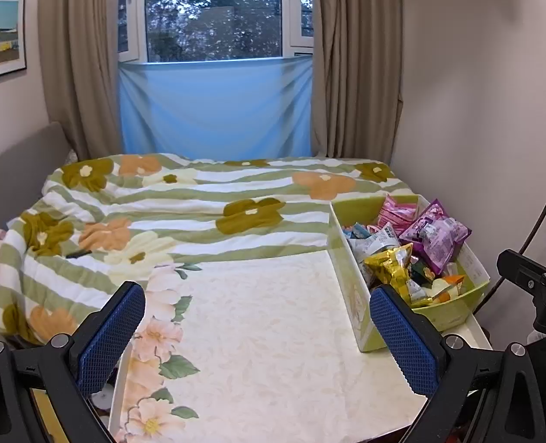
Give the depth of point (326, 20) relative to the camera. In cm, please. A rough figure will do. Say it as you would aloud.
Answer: Ninety-seven centimetres.
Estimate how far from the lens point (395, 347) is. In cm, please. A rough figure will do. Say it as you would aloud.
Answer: Nine centimetres.
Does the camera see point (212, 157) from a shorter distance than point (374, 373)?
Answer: No.
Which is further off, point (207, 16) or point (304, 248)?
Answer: Point (207, 16).
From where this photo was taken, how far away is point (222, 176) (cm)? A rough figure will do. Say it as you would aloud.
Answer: One hundred thirty centimetres.
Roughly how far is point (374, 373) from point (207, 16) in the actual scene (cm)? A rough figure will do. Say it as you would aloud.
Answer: One hundred sixty-five centimetres.
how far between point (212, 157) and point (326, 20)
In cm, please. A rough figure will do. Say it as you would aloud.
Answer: One hundred centimetres.
